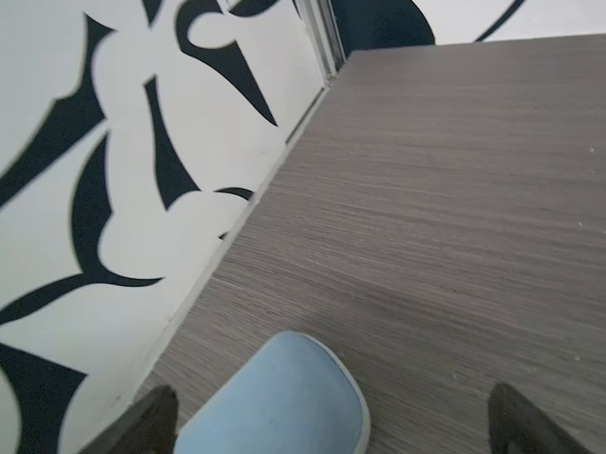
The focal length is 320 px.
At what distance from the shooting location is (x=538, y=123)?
277mm

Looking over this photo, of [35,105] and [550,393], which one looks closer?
[550,393]

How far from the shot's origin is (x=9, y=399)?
9.90 inches

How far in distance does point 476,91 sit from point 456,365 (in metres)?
0.28

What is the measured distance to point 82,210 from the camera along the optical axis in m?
0.28

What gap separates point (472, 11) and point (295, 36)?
23.1 centimetres

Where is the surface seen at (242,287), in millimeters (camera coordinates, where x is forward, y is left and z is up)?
(288, 52, -50)

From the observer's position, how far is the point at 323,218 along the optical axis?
0.30 meters

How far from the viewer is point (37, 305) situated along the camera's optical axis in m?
0.26

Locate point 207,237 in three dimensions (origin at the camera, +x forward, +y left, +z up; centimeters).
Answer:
(38.2, 10.9, -1.1)

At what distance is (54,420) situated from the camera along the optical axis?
0.28 metres

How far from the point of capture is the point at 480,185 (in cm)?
25.9

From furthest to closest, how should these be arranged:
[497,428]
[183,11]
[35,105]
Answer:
[183,11] > [35,105] > [497,428]

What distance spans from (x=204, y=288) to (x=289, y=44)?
0.34m

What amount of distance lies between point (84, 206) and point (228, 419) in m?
0.20

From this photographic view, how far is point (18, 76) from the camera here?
232mm

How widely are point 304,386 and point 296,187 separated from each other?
20.8 centimetres

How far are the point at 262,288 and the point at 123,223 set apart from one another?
0.14m

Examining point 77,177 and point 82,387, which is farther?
point 82,387

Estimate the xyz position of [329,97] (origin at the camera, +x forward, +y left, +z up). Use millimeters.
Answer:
(427, -38, 161)

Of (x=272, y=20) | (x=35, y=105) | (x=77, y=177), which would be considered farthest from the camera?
(x=272, y=20)

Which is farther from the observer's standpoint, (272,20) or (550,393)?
(272,20)

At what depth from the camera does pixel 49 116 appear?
0.25m
